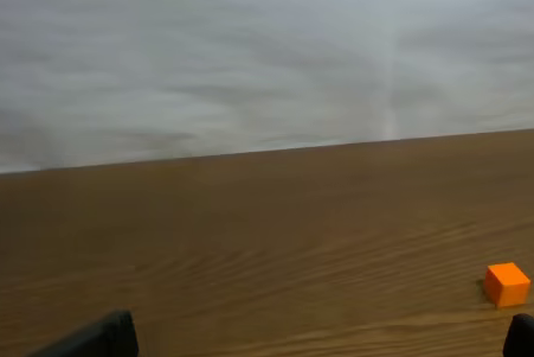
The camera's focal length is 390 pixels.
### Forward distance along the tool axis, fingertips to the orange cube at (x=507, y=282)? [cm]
19.8 cm in the pointing direction.

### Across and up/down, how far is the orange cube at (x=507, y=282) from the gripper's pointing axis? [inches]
Go 5.9 in right and 5.5 in down.

